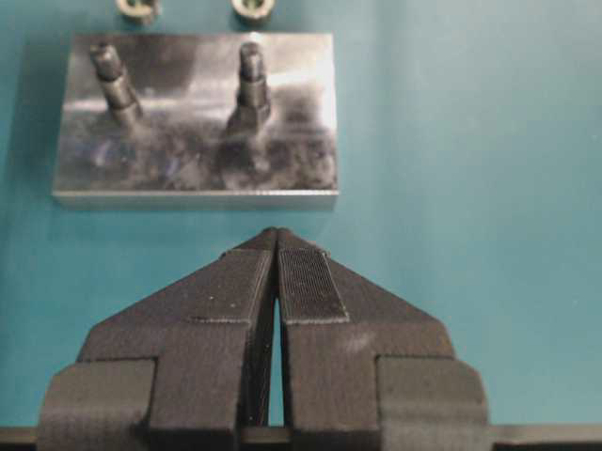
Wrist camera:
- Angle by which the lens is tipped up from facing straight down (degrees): 19
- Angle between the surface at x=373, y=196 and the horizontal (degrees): 0
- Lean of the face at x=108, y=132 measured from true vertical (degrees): 89
